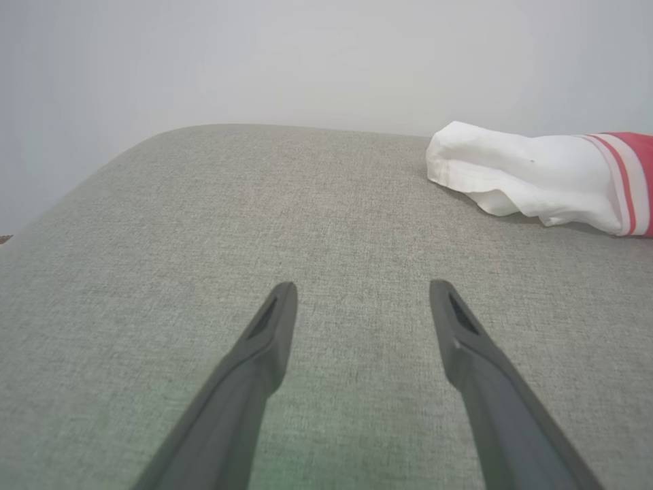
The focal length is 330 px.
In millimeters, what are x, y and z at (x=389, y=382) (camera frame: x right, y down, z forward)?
(27, 59, 143)

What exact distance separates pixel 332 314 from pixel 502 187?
136mm

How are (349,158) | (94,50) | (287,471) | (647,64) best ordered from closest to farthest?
1. (287,471)
2. (349,158)
3. (647,64)
4. (94,50)

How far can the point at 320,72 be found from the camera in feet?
1.625

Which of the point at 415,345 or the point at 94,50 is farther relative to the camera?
the point at 94,50

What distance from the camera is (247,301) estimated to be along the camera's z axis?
18.2cm

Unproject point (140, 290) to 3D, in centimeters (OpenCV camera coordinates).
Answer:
(-10.2, 2.5, 19.6)

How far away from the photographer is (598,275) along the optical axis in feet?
0.570

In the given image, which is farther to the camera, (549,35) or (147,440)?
(549,35)

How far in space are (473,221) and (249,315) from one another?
0.495ft

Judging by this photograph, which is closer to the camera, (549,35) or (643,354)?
(643,354)

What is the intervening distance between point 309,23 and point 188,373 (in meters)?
0.472

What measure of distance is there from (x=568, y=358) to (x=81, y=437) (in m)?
0.209

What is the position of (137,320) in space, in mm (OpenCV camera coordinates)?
(-95, 38, 180)

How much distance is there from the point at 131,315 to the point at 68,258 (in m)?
0.080

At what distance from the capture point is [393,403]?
0.451 ft

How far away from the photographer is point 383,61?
1.543 ft

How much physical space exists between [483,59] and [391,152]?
28.0cm

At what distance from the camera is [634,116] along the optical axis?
439 millimetres

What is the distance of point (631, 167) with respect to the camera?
7.05 inches

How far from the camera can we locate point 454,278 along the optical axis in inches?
7.09

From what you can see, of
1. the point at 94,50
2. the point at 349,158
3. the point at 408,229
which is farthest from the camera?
the point at 94,50

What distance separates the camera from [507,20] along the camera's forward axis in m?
0.402
